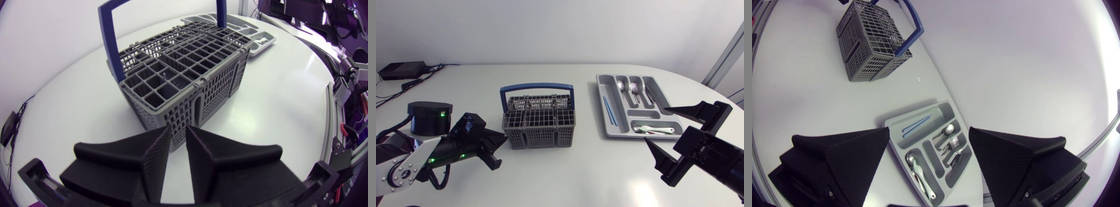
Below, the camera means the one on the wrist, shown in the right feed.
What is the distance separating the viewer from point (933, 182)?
317mm

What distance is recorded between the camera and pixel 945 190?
1.032 feet

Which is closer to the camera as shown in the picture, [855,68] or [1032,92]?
[855,68]

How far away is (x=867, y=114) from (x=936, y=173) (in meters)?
0.268

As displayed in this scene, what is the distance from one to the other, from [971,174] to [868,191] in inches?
21.35

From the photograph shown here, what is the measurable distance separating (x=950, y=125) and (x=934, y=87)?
0.710 feet

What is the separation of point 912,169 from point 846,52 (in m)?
0.357

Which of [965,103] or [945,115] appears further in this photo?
[965,103]

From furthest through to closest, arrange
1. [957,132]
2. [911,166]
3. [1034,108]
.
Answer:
[1034,108] > [957,132] > [911,166]

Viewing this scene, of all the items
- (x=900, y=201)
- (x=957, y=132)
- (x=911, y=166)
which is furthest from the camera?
(x=957, y=132)

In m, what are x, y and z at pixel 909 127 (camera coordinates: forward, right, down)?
(0.387, -0.063, 0.093)

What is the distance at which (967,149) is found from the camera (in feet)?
1.803

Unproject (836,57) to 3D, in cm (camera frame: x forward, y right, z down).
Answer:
(27.4, -25.3, -10.7)

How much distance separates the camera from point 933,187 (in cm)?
31.9

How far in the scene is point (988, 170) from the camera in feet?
0.231

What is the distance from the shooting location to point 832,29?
0.930ft

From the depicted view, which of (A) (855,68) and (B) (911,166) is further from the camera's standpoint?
(B) (911,166)

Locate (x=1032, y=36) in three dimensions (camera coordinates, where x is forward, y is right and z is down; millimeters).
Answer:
(516, 583, -342)

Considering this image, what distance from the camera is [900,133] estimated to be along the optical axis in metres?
0.348

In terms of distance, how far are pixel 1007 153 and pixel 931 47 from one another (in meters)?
0.847

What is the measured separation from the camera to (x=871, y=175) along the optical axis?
71 mm

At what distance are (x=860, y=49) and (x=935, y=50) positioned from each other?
0.621 meters

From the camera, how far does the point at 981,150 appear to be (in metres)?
0.081
